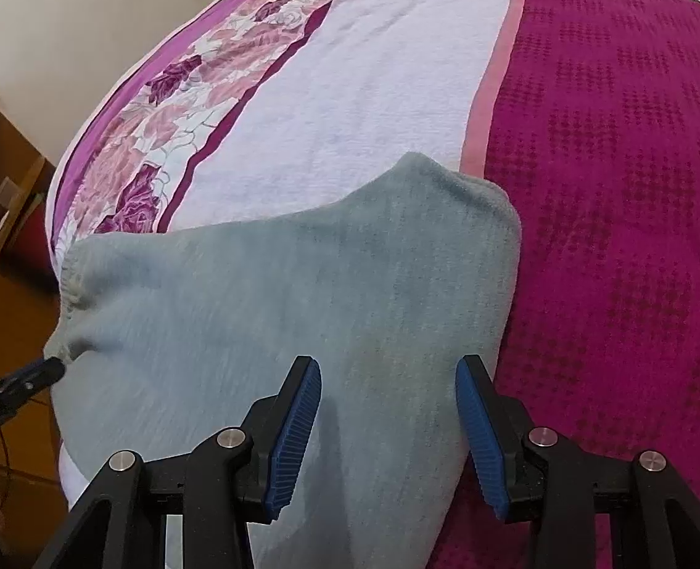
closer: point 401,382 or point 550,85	Point 401,382.
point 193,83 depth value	37.7 centimeters.
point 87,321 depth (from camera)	22.8 centimeters.
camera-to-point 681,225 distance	11.6 centimeters.
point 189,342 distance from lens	18.7 centimeters.
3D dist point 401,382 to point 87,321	23.0 centimeters.
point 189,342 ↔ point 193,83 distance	34.1 centimeters.
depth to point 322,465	13.5 centimeters.
